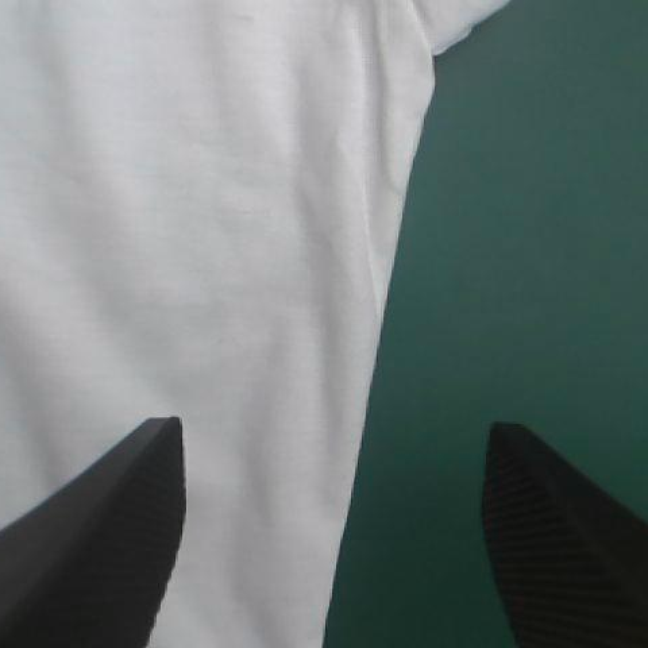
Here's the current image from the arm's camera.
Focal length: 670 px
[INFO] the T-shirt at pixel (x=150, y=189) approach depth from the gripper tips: 8.7 cm
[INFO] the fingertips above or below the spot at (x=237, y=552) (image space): Above
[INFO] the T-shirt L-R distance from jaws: Left 5.3 cm
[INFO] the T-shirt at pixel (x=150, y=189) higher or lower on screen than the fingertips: Higher
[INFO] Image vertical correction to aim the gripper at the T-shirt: Up
